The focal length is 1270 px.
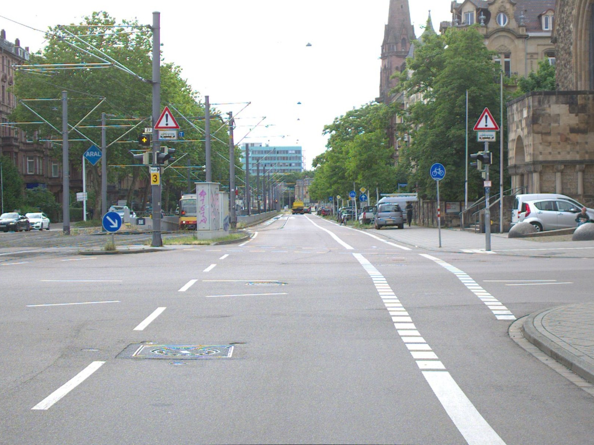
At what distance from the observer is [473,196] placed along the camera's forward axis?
7777cm

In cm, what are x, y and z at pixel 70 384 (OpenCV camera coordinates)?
(-196, 140, 1105)

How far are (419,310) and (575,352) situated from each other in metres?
5.05

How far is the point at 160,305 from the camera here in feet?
62.0

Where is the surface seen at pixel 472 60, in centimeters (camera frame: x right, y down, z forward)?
(1059, -973, 7668)

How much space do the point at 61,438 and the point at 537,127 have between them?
57389mm

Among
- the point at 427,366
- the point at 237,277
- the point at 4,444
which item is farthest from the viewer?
the point at 237,277

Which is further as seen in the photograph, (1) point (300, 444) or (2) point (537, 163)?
(2) point (537, 163)

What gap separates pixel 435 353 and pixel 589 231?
3343 cm

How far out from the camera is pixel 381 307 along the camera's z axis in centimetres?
1858

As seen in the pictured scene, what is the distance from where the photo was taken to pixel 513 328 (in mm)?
15880

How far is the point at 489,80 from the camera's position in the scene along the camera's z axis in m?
77.8

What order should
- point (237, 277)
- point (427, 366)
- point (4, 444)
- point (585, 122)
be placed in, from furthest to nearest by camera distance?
point (585, 122) > point (237, 277) > point (427, 366) > point (4, 444)

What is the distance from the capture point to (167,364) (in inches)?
496

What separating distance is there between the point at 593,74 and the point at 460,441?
62.7m

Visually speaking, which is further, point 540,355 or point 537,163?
point 537,163

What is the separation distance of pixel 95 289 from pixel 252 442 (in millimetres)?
13424

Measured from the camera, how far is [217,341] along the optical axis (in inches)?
571

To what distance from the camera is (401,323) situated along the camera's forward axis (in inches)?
645

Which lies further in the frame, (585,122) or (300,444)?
(585,122)

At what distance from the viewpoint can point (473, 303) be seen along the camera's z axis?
1910 cm

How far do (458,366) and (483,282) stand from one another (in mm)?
11298

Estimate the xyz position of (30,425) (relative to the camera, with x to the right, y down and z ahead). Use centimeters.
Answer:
(-189, 143, 903)
